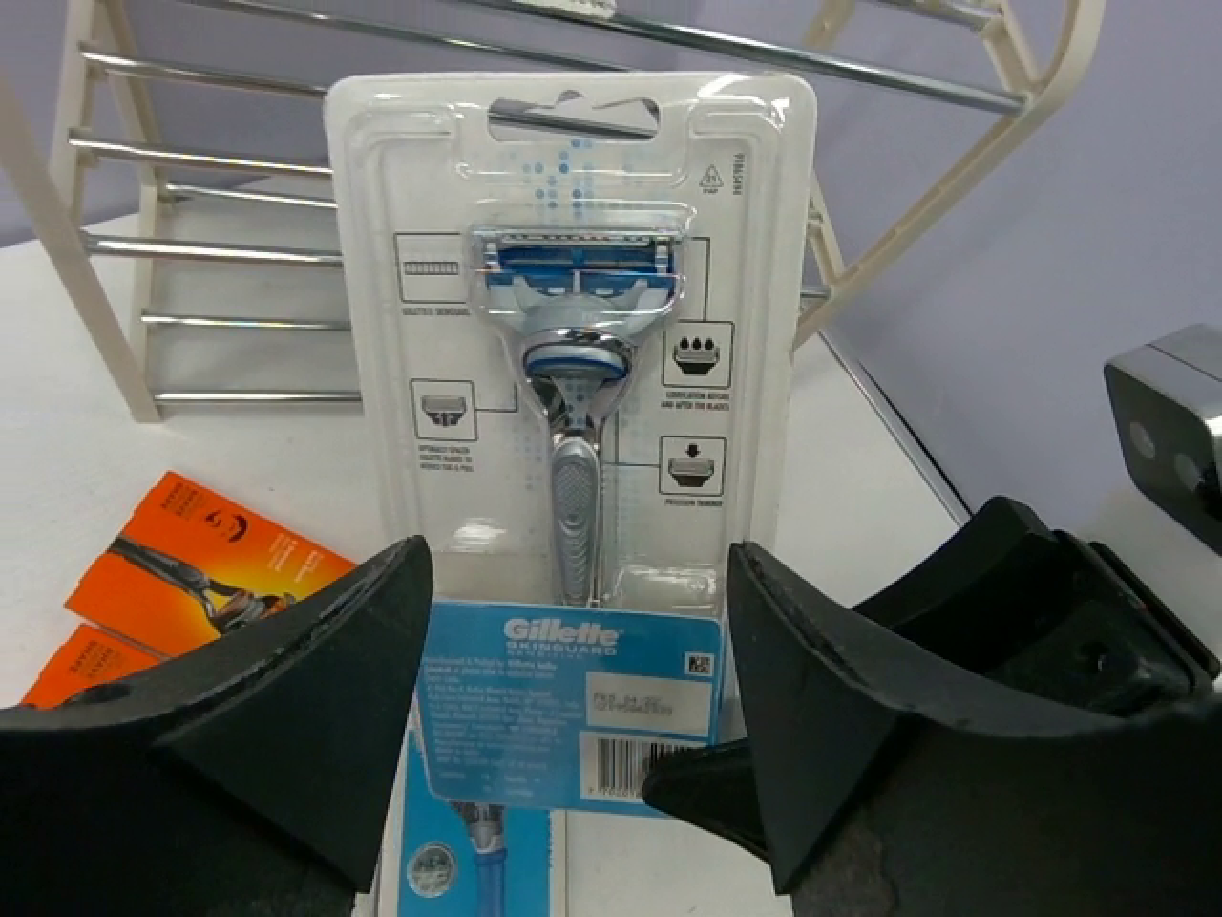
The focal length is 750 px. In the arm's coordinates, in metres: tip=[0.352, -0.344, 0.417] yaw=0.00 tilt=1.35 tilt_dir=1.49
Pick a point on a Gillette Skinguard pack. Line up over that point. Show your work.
Gillette Skinguard pack: at (575, 243)
Spot straight below the gripper: (534, 602)
Offset right in the image ≈ -0.011 m (as if seen from straight overhead; perspective puts the point's pixel right of the landing spot)
Offset up in the image ≈ 0.053 m
Image right, in the arm's axes = (cos(yaw), sin(yaw)) = (cos(0.00), sin(0.00)) = (1.000, 0.000)
Image up, in the arm's axes = (-sin(yaw), cos(yaw)) = (0.000, 1.000)
Move = offset right × image right + offset up × image up = -0.011 × (1.000, 0.000) + 0.053 × (0.000, 1.000) = (-0.011, 0.053) m
Goal = tip + move = (0.352, -0.344) + (-0.011, 0.053) = (0.341, -0.291) m
Length of the move = √((-0.011)² + 0.053²) = 0.054 m
Lined up to begin with (within 0.02 m)? 0.054 ≥ 0.02, so no
